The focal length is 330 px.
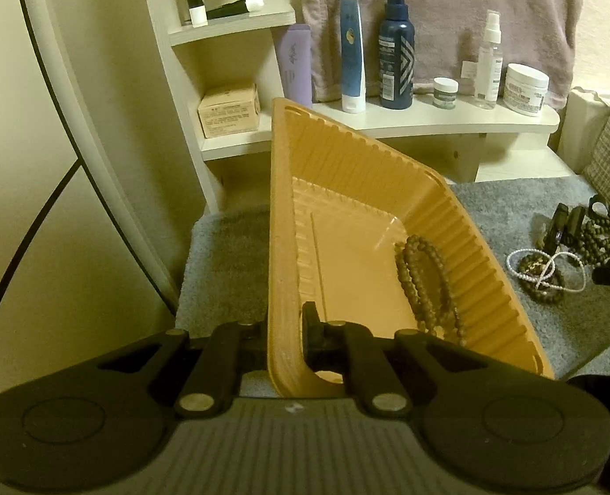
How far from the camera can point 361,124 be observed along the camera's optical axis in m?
0.333

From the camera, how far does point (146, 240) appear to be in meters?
0.492

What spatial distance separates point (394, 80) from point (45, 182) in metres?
0.411

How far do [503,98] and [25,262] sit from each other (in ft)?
2.007

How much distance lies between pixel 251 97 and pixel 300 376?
0.991ft

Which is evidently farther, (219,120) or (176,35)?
(219,120)

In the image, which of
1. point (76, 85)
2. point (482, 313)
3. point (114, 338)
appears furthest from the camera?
point (114, 338)

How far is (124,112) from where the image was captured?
368 millimetres

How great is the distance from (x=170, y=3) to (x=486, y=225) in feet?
1.357

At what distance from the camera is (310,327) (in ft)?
0.348

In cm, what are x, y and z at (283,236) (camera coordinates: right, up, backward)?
(-1.0, 0.5, -14.3)

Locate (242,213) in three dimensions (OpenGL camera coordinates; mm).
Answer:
(-73, 39, -380)

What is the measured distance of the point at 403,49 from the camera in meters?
0.295

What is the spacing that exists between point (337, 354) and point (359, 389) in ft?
0.098

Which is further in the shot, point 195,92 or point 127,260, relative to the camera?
point 127,260

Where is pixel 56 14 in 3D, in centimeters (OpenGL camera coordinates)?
(-30.2, 27.9, -23.2)

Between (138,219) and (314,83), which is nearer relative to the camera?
(314,83)

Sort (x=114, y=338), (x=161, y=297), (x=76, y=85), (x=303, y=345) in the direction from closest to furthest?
1. (x=303, y=345)
2. (x=76, y=85)
3. (x=114, y=338)
4. (x=161, y=297)

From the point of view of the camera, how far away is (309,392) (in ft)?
0.303

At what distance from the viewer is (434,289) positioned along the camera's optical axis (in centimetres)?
27.0

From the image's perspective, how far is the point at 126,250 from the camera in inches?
18.07

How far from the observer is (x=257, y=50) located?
33.1cm

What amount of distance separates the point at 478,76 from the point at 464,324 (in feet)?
0.994
